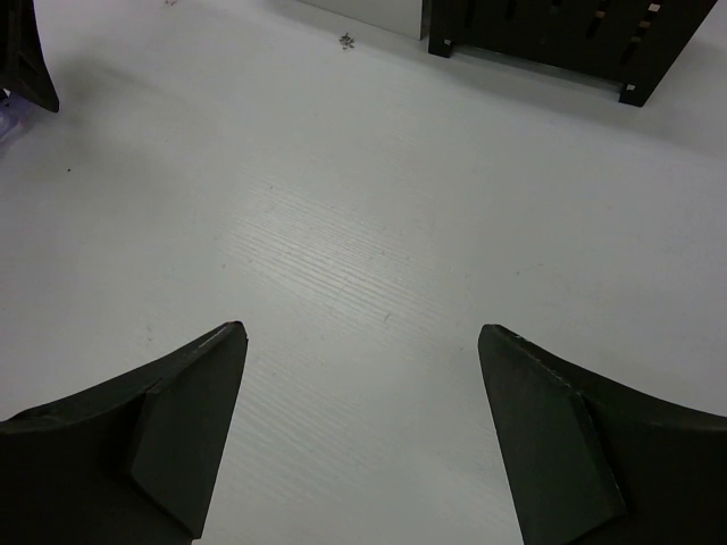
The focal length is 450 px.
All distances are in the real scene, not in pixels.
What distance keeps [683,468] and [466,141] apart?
34.0 centimetres

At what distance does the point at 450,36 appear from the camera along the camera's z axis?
0.381m

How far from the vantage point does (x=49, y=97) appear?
38.6cm

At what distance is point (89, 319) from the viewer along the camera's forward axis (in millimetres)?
326

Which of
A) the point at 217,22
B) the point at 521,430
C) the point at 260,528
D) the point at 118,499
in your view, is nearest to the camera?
the point at 118,499

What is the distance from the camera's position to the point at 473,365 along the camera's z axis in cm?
29.4

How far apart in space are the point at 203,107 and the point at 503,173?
26.7 cm

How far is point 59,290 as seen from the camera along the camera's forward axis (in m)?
0.337

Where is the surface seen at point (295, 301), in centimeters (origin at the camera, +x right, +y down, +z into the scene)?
(-4.5, 2.2, 32.0)

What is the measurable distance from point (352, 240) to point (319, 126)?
0.113 metres

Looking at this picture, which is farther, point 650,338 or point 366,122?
point 366,122

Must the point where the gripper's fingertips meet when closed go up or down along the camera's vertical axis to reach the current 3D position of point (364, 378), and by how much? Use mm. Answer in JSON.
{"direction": "down", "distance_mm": 50}

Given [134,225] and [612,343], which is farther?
[134,225]

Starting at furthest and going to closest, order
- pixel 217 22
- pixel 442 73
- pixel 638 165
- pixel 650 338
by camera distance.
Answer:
pixel 217 22, pixel 442 73, pixel 638 165, pixel 650 338

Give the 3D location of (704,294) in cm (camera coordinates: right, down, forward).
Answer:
(23.6, 1.6, 30.2)

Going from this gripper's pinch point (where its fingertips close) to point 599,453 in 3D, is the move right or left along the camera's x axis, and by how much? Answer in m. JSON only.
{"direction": "right", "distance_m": 0.039}

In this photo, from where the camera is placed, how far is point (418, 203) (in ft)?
1.131

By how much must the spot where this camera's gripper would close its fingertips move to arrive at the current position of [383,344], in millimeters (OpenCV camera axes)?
(16, 29, 155)

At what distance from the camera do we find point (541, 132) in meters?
0.363

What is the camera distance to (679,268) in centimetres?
31.0

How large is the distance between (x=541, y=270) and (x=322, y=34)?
0.300m

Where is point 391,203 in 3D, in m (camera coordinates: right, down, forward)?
(0.025, -0.052, 0.346)

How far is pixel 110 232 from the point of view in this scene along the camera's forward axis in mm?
354

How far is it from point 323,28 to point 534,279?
30.8 cm

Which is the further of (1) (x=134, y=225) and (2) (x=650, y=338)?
(1) (x=134, y=225)

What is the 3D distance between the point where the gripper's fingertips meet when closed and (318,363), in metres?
0.160

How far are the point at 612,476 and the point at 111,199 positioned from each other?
0.396 meters
